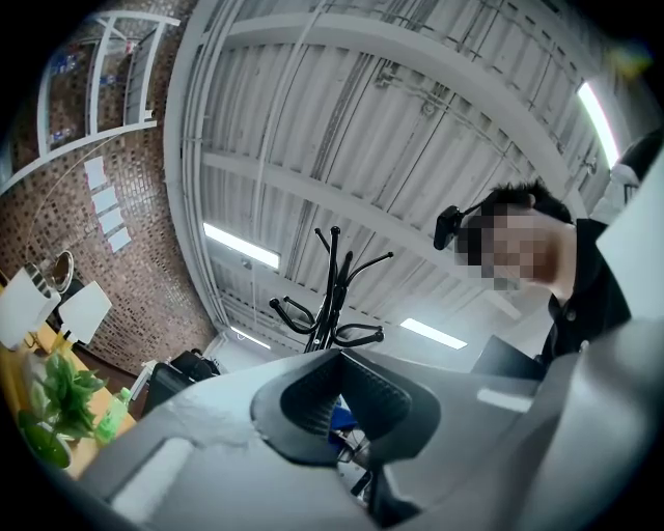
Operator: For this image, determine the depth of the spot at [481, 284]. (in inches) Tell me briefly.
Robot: The spot at [481, 284] appears at a camera distance of 62.0 in.
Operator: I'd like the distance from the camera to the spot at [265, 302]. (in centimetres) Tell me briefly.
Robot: The spot at [265, 302] has a depth from the camera of 330.2 cm.
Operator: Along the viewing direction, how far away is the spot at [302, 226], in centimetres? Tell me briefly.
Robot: The range from the camera to the spot at [302, 226] is 201.1 cm.
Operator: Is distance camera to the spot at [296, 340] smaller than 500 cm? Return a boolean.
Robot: True
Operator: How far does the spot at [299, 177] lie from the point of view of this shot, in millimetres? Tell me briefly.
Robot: The z-distance from the camera to the spot at [299, 177] is 1469 mm.
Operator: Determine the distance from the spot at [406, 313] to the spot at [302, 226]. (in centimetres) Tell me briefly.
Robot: The Euclidean distance from the spot at [406, 313] to the spot at [302, 226] measures 219.4 cm.
